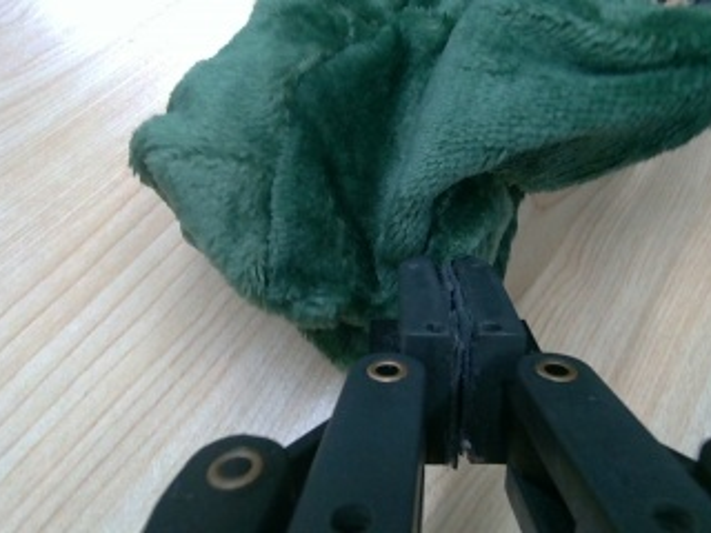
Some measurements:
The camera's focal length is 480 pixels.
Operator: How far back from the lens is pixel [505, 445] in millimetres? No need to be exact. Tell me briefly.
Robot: Pixel [505, 445] is at a depth of 75 millimeters.
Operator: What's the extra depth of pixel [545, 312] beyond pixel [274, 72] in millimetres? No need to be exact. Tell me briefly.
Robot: Subtracting the depth of pixel [274, 72] from that of pixel [545, 312] gives 29 millimeters.
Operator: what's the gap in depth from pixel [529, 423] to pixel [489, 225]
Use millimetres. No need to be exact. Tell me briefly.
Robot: Behind pixel [529, 423], at a greater camera distance, sits pixel [489, 225], by 41 millimeters.
